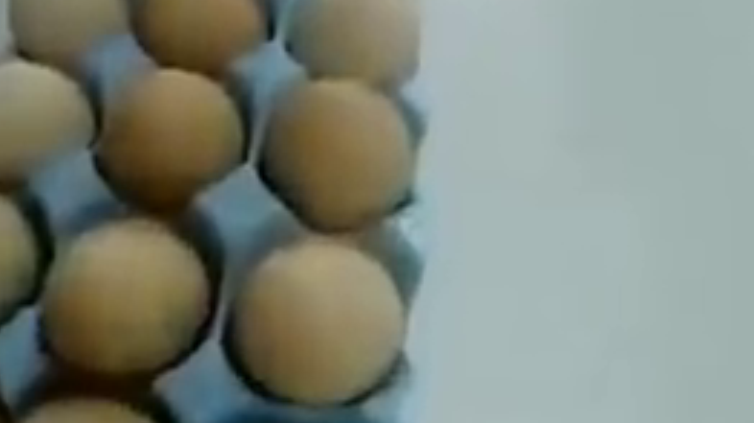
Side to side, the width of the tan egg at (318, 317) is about 0.038 metres.
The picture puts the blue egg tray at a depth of 0.131 metres.
